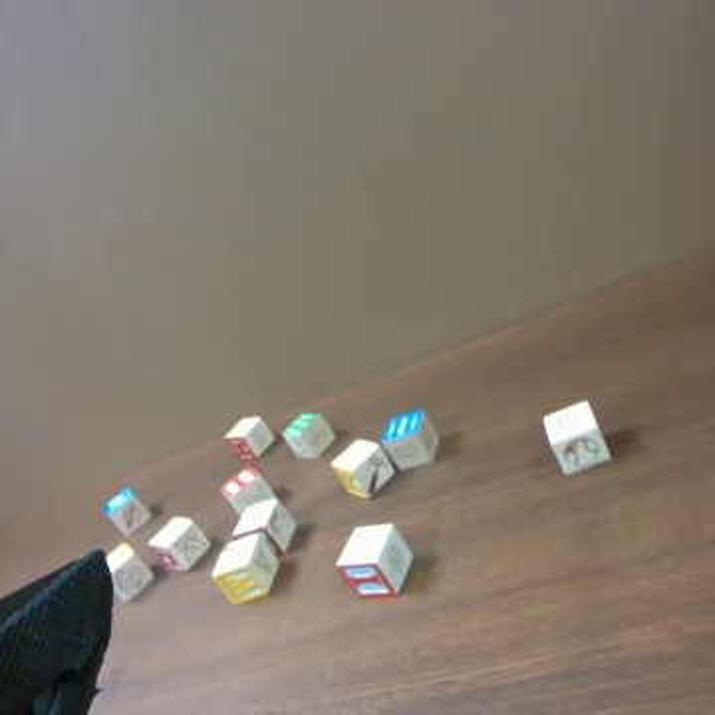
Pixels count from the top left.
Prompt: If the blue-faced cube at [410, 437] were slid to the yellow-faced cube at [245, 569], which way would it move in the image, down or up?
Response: Down.

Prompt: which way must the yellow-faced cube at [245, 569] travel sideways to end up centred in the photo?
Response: Right.

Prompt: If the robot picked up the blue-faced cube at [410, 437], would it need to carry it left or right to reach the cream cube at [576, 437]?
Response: Right.

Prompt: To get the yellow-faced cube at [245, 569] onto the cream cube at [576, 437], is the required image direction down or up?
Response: Up.

